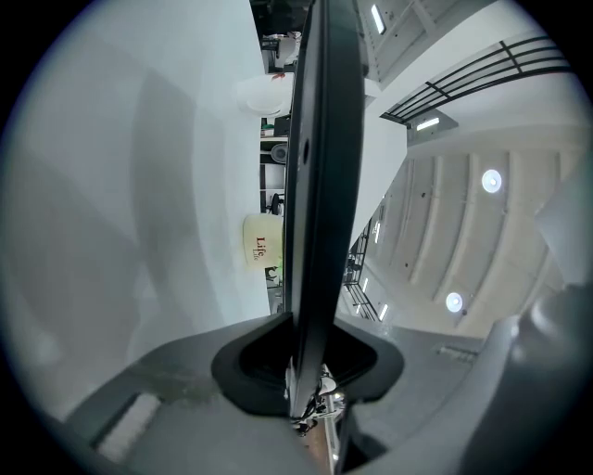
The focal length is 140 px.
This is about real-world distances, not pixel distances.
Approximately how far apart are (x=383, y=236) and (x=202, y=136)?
7.525 m

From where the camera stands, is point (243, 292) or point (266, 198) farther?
point (266, 198)

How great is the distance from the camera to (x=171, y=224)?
94 millimetres

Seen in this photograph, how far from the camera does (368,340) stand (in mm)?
68

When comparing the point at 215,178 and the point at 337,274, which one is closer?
the point at 337,274

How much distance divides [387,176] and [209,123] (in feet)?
12.168

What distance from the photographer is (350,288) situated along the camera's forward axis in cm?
531.2

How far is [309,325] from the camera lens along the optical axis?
0.243 feet

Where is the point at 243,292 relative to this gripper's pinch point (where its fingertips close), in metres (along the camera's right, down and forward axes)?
(-0.128, 0.054, 0.162)

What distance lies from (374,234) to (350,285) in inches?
125.71

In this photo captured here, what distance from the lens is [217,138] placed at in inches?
5.69

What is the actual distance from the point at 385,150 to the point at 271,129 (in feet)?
8.279

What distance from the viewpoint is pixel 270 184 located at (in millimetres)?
2893

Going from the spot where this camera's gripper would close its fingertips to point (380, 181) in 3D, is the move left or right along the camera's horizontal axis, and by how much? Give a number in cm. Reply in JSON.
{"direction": "right", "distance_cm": 184.4}

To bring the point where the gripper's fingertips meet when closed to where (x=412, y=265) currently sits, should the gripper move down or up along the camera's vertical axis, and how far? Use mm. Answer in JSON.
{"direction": "down", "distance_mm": 905}

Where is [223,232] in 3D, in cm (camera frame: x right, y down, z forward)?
(-11.5, -1.4, 19.4)

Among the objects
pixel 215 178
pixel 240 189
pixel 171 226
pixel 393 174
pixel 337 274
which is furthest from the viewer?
pixel 393 174

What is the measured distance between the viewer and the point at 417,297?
13.623 feet

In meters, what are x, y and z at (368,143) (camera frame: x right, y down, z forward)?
(1.485, -2.151, 2.522)

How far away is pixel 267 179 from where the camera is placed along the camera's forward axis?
285.8cm

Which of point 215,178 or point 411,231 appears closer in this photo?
point 215,178

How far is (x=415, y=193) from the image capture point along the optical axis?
14.602 ft

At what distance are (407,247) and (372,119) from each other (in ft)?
15.875

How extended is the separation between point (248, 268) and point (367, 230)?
5290mm

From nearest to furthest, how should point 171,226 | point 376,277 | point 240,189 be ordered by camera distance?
point 171,226, point 240,189, point 376,277

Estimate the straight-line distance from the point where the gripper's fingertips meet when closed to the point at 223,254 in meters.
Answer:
0.152

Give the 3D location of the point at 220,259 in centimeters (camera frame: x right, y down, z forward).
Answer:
(-11.4, 2.6, 18.5)
